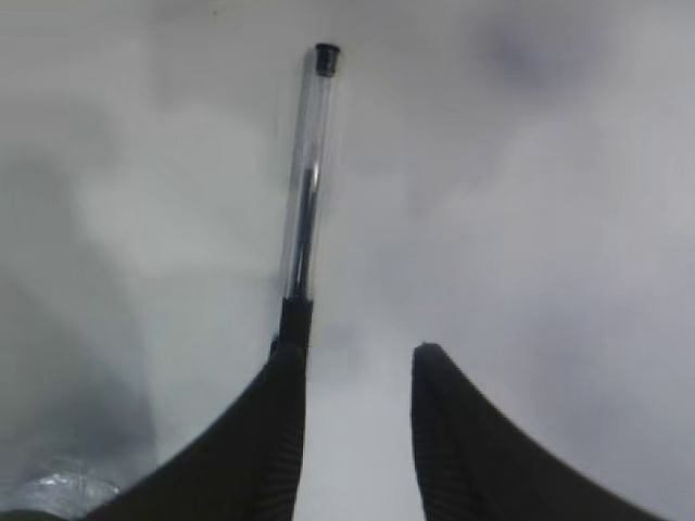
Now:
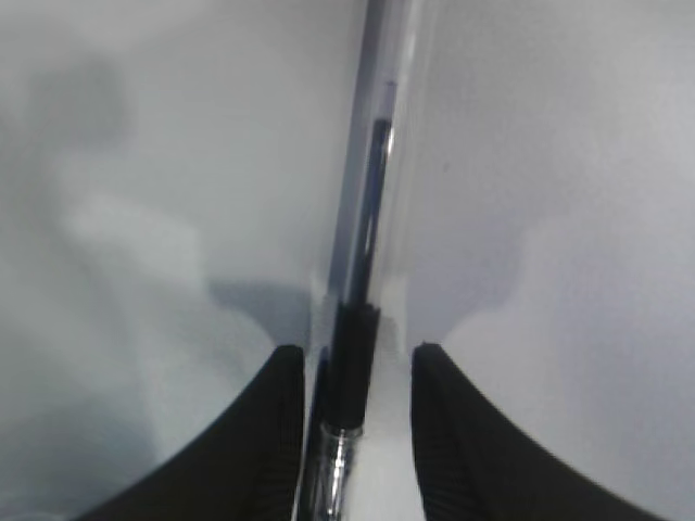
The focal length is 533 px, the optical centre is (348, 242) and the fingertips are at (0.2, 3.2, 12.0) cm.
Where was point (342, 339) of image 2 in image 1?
[284, 318]
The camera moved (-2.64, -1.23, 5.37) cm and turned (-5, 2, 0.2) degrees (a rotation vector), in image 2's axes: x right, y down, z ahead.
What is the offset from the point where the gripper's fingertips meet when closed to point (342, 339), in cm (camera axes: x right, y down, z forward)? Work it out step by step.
Match in image 1: (284, 318)
Lens distortion: small
Without the rotation = (284, 318) rotated by (5, -2, -0.2) degrees = (266, 272)
Disparity in x = 266 − 342 = -76 px
Pixels from centre = 266 − 348 = -82 px
Depth = (focal length × move right − pixels from centre × move ahead) / disparity = (533 × (-2.64) − (-82) × 5.37) / (-76) = (-1407.12 − (-440.34)) / (-76) = -966.78 / (-76) = 12.7 cm
Right of the camera = (x − centre x) × depth / focal length = (342 − 348) × 12.7 / 533 = -0.1 cm
Down from the camera = (y − centre y) × depth / focal length = (339 − 242) × 12.7 / 533 = 2.3 cm
From the fingertips = (right, down, depth) − fingertips = (-0.1, 2.3, 12.7) − (0.2, 3.2, 12.0) = (-0.3, -0.9, 0.7) cm
Would closing now pinch that exact spot? maybe
